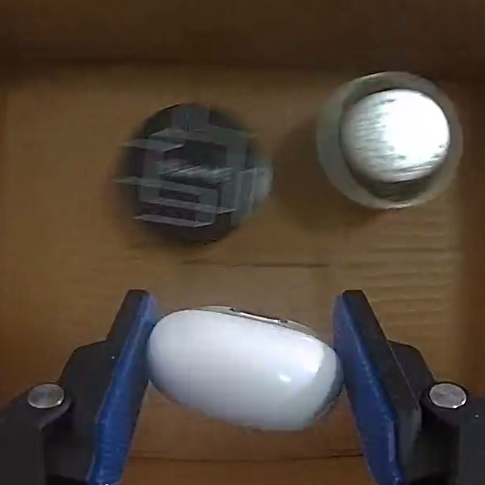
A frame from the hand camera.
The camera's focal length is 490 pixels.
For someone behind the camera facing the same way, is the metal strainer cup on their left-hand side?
No
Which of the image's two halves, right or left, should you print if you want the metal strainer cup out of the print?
Left
